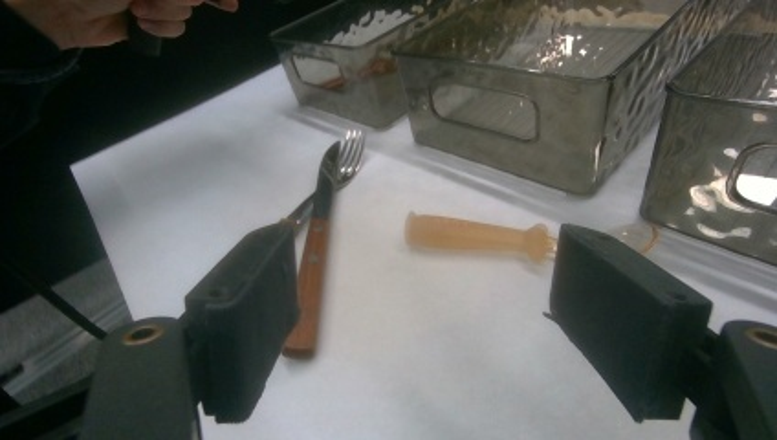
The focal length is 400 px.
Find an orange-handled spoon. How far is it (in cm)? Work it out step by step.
Location: (477, 237)
Opposite edges: (479, 254), (482, 223)
Apparent size = √((482 − 479)² + (254 − 223)²) = 31 px
Physical size ≈ 1.9 cm
Distance from the camera = focal length × physical size ÷ apparent size = 400 × 1.9 ÷ 31 = 24.5 cm
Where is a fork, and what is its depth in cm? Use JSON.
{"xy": [343, 154], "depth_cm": 33.7}
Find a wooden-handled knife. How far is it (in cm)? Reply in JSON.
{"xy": [308, 279], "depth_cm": 23.0}
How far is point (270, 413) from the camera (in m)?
0.186
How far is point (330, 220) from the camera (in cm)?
28.3
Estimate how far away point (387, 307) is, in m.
0.217
